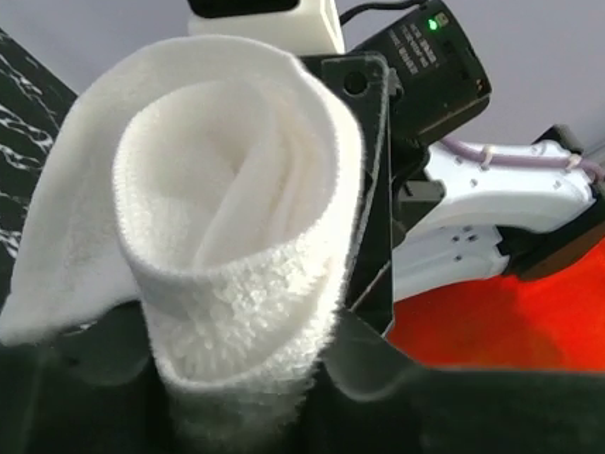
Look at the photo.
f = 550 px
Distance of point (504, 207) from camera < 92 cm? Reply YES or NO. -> YES
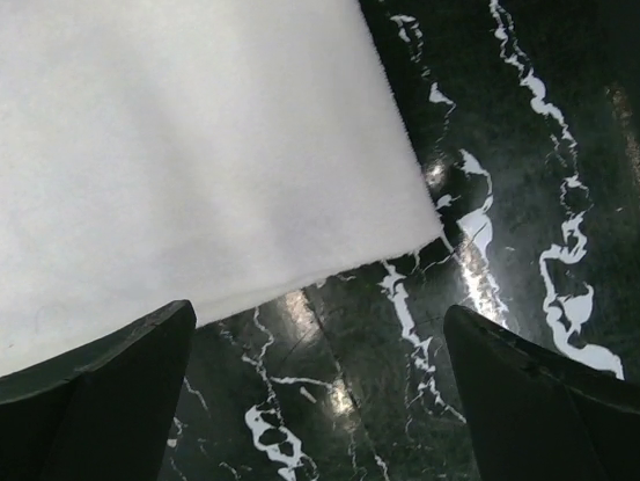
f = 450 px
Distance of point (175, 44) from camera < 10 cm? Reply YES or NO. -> NO
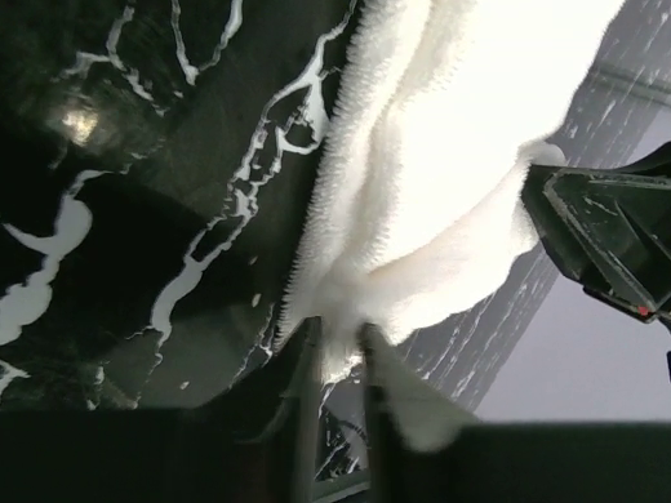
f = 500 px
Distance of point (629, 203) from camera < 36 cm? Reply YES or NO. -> YES
